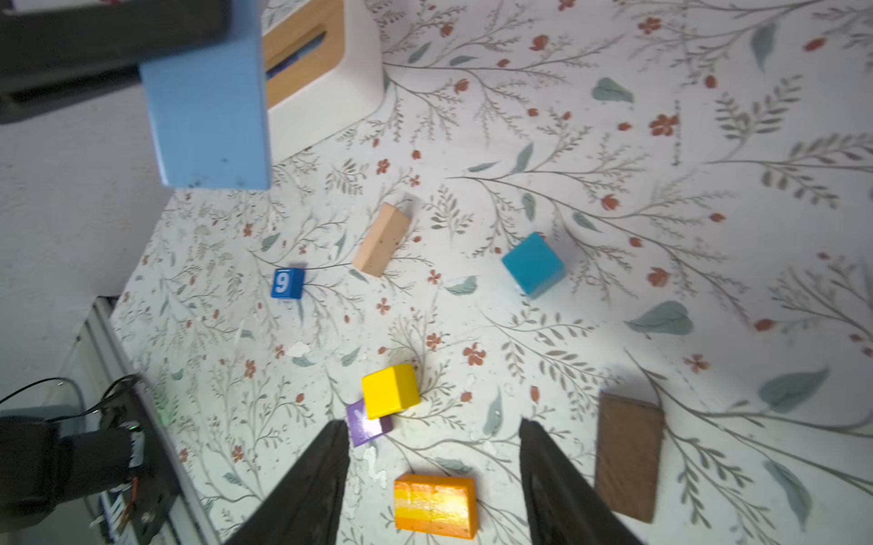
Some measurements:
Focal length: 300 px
the teal cube at <534, 265> L/R of the jaws ... right
sideways offset of the yellow cube at <389, 387> from fingertips ... left: 30mm
fingers to the orange block at <434, 502> forward along the tool axis ... 54mm
the orange block at <434, 502> left-right offset from the fingertips ... right: 2mm
forward gap from the jaw tips along the tool axis to the teal cube at <534, 265> ... 114mm
